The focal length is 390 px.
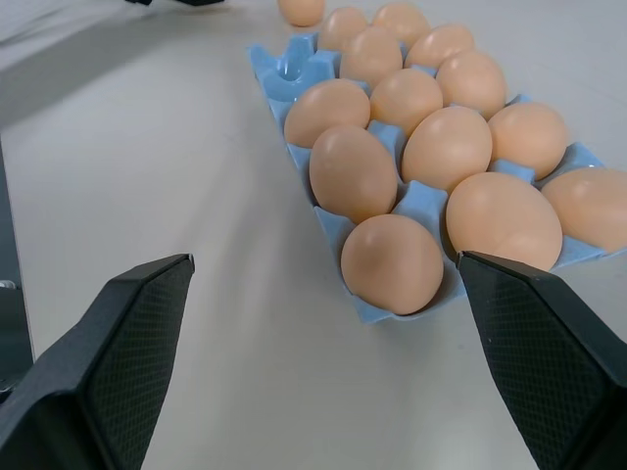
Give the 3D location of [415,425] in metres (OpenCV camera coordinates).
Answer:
(0.040, 0.071, 0.142)

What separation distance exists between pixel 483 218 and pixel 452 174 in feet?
0.10

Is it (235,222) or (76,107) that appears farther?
(76,107)

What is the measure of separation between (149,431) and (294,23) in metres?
0.37

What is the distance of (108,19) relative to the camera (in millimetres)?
400

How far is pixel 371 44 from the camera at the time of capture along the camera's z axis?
0.24 m

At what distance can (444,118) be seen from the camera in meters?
0.18

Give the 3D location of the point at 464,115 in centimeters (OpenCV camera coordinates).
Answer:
(7.4, -5.6, 18.2)

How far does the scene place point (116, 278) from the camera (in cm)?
7.7

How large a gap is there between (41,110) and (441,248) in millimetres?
312

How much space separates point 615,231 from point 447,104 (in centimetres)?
10.5

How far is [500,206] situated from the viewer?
155mm

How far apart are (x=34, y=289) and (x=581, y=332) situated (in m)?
0.22

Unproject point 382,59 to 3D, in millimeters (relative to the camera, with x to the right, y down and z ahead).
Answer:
(46, -108, 238)

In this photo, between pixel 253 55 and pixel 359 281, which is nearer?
pixel 359 281

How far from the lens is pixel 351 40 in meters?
0.25

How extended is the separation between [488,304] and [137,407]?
0.08m

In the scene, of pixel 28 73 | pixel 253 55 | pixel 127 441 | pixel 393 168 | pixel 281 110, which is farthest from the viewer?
pixel 28 73

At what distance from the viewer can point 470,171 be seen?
17.6 centimetres

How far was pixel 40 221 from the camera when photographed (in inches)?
8.68

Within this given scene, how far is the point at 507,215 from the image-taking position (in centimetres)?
15.2

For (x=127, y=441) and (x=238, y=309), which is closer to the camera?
(x=127, y=441)

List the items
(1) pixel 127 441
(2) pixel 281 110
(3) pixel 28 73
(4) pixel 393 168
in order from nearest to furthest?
1. (1) pixel 127 441
2. (4) pixel 393 168
3. (2) pixel 281 110
4. (3) pixel 28 73
